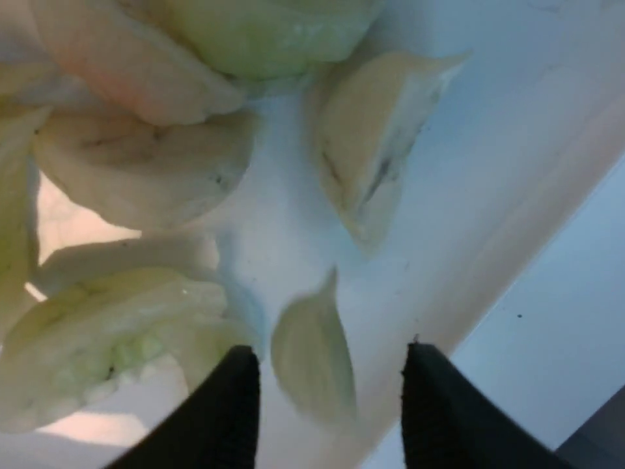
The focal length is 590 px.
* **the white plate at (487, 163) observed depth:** 178 millimeters
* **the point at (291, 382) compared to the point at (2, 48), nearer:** The point at (2, 48)
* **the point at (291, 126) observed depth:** 158 millimeters
